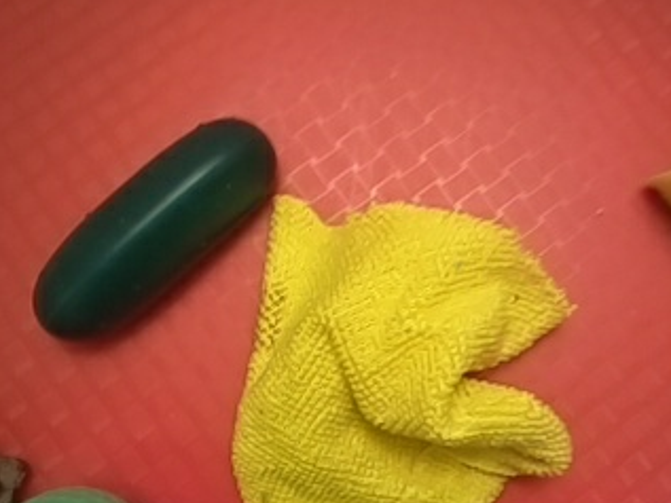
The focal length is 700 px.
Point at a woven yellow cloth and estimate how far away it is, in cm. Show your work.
Location: (375, 453)
Endpoints: (239, 410), (566, 468)
Apparent size = sqrt((566 - 239)^2 + (468 - 410)^2) = 332 px
Physical size ≈ 8.0 cm
Depth = focal length * physical size / apparent size = 700 * 8.0 / 332 = 16.9 cm
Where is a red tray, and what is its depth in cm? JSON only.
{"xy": [502, 5], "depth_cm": 19.9}
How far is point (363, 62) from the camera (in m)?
0.194
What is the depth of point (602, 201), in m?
0.196
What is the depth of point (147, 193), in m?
0.165
